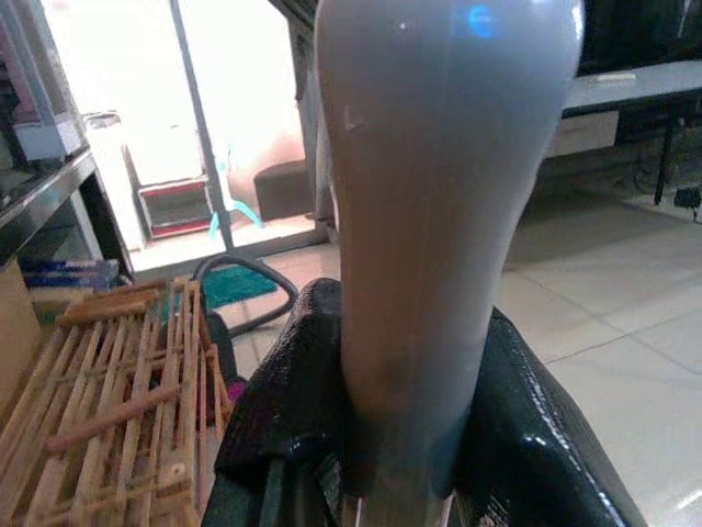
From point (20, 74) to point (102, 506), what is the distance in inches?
43.55

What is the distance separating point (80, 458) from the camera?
555 millimetres

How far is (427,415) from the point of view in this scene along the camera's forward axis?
62 millimetres

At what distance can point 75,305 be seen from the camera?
879 mm

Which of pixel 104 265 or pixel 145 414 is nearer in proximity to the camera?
pixel 145 414

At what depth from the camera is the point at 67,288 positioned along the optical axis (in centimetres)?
98.3

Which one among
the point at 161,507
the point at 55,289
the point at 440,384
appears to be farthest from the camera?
the point at 55,289

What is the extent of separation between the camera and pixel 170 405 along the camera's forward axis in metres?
0.609

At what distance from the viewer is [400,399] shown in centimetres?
6.0

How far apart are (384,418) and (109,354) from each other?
834 mm

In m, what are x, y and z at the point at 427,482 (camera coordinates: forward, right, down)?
(0.070, 0.011, 0.034)

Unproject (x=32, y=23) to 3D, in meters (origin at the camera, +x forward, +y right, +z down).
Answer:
(1.147, -0.819, -0.612)

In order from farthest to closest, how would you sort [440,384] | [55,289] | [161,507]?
[55,289] > [161,507] > [440,384]

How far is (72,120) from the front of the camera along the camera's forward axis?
1.315 metres

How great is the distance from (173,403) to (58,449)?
5.37 inches

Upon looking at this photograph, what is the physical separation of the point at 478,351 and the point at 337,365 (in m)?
0.020

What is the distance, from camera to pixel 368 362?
6.0 centimetres

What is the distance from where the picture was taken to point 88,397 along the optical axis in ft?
2.140

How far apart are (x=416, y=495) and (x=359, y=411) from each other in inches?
0.84

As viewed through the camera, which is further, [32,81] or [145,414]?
[32,81]

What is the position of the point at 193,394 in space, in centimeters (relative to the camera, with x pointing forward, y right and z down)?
(64.2, -22.9, 18.6)

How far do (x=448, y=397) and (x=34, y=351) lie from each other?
37.80 inches

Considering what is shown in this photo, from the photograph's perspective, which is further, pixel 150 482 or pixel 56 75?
pixel 56 75
